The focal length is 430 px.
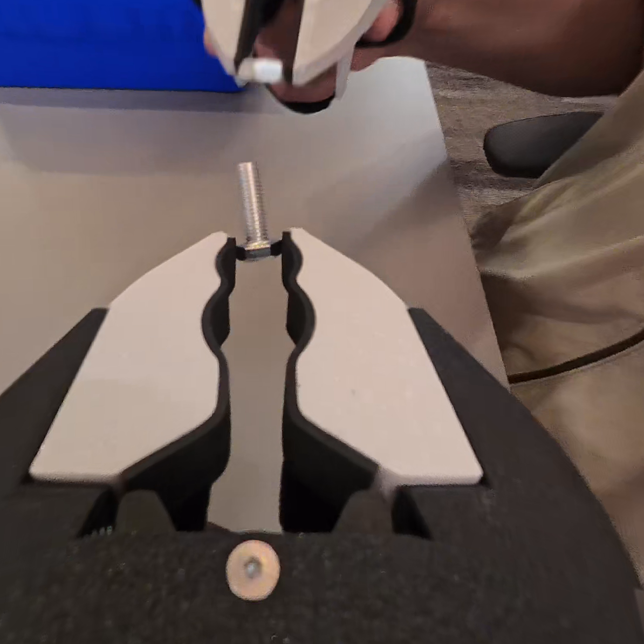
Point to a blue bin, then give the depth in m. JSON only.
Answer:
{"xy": [67, 2], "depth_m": 0.289}

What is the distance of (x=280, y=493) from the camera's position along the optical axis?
0.23 meters

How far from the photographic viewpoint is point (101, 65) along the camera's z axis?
0.34m

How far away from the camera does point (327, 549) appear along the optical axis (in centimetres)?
5.5

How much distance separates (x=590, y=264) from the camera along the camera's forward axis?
0.29m

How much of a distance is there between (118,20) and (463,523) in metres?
0.41

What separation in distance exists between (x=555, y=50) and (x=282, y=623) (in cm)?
38.7

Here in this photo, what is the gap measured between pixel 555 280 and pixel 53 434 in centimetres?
31.5

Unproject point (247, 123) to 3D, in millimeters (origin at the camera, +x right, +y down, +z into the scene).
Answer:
(-70, -180, 364)

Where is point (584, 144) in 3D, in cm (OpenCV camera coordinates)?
(18.8, -13.5, 33.9)

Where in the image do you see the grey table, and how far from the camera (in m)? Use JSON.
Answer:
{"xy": [22, 254], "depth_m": 0.272}

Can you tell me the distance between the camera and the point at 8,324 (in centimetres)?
24.7

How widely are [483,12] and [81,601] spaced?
35.8 cm

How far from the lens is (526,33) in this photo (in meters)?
0.30

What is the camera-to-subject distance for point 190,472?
0.235ft

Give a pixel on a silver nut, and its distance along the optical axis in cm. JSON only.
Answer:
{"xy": [263, 70], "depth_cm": 11.5}

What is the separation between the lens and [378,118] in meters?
0.38
